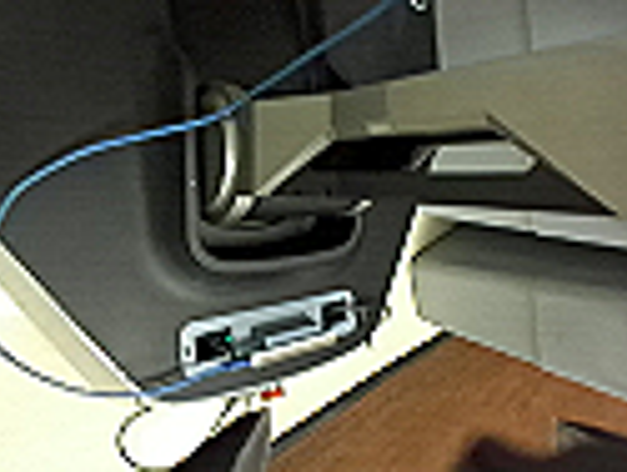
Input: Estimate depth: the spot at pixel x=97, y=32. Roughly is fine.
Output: ~40 cm
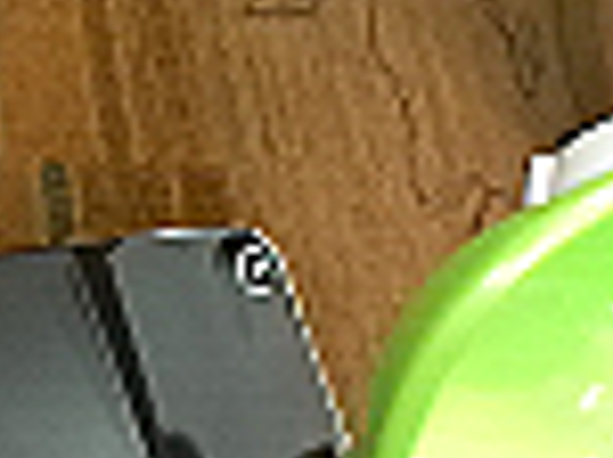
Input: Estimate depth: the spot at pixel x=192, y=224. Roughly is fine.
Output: ~113 cm
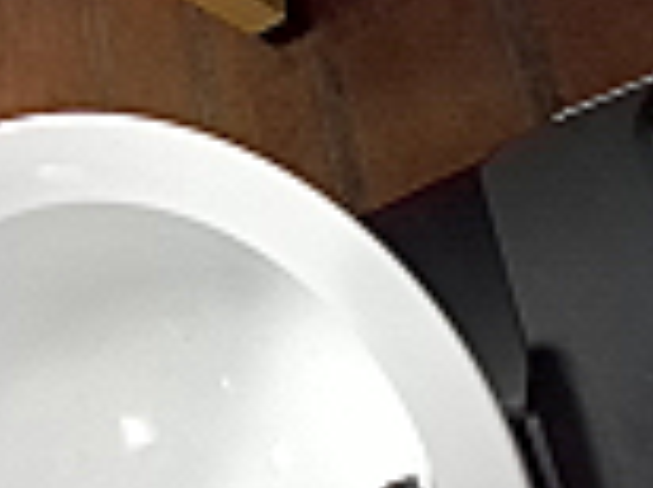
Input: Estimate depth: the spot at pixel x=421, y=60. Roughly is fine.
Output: ~84 cm
